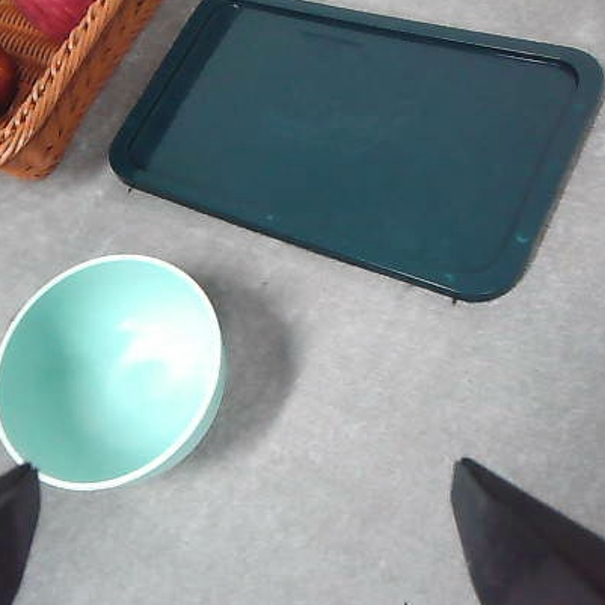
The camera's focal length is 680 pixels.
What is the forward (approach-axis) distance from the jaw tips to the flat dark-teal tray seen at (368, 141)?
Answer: Approx. 31 cm.
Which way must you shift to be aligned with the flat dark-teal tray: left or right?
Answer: Right.
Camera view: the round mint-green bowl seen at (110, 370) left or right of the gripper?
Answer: Left.
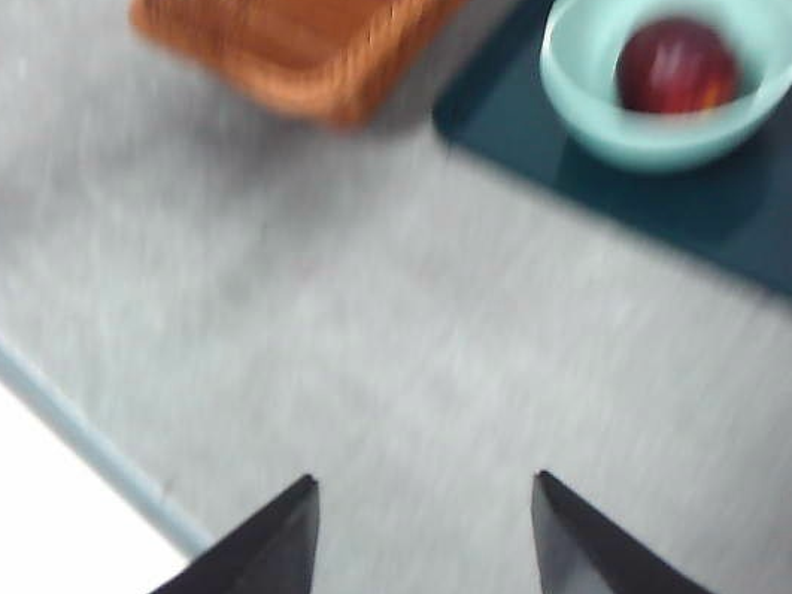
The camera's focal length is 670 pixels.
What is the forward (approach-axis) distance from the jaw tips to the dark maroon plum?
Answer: Approx. 25 cm.
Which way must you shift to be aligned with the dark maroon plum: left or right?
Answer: Right.
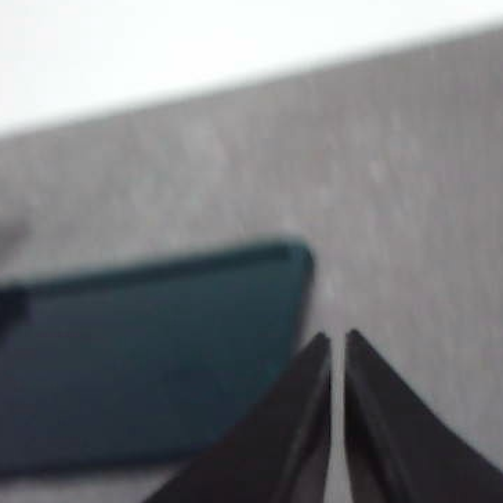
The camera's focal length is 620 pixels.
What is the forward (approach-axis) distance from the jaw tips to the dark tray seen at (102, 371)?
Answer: Approx. 20 cm.
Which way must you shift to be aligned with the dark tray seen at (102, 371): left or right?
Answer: Left.
